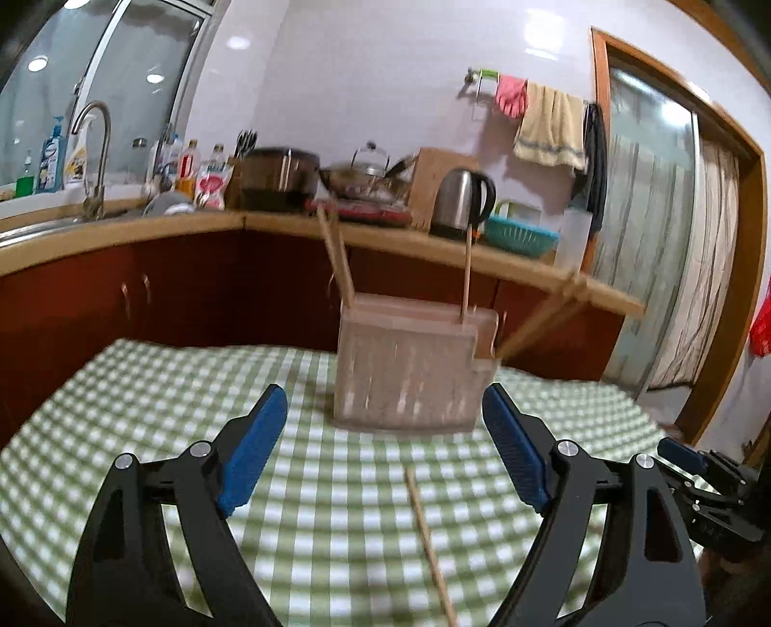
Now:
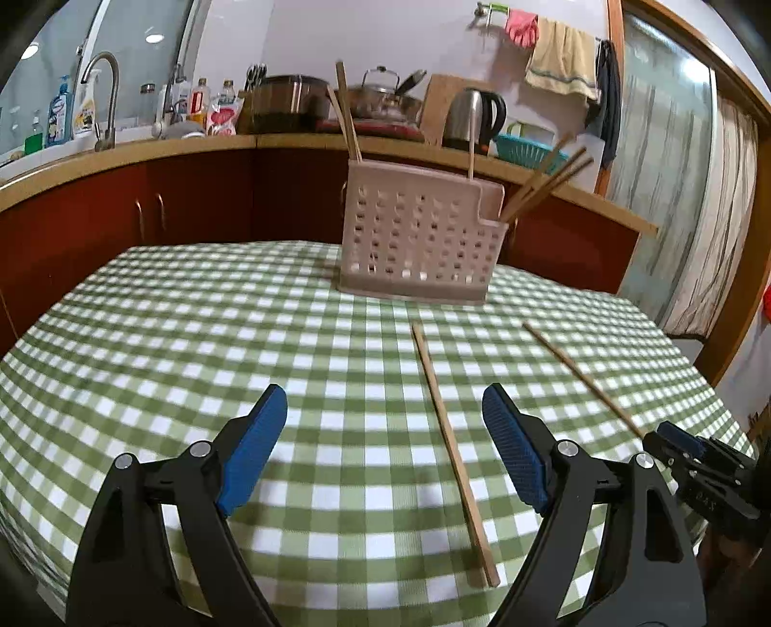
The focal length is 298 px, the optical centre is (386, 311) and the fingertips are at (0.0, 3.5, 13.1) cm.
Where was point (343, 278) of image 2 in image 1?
[337, 416]
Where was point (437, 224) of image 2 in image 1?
[429, 371]
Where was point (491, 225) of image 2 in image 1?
[483, 367]
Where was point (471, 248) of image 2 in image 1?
[463, 389]
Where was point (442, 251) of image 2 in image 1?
[434, 395]
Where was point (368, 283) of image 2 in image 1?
[361, 423]
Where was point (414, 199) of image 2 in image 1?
[408, 349]
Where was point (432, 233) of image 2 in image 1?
[424, 379]
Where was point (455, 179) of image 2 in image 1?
[449, 330]
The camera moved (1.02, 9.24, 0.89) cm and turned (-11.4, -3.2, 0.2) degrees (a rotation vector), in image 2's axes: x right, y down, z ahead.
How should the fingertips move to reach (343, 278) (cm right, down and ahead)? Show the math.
In image 1: (337, 416)
Lens distortion: too large to triangulate
Depth ~ 33.1 cm
Right of the camera = (x - centre x) * depth / focal length = (343 - 386) * 33.1 / 298 = -4.8 cm
Down from the camera = (y - centre y) * depth / focal length = (278 - 311) * 33.1 / 298 = -3.7 cm
Offset = (right, down, depth) - fingertips = (-4.8, -3.7, 33.1) - (0.0, 3.5, 13.1) = (-4.8, -7.2, 20.0) cm
Would the fingertips close on that exact spot? no
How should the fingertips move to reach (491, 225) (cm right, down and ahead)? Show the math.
In image 1: (483, 367)
Lens distortion: too large to triangulate
Depth ~ 30.2 cm
Right of the camera ~ 11.5 cm
Down from the camera ~ -9.3 cm
Offset = (right, down, depth) - fingertips = (11.5, -9.3, 30.2) - (0.0, 3.5, 13.1) = (11.5, -12.8, 17.1) cm
Would the fingertips close on that exact spot? no
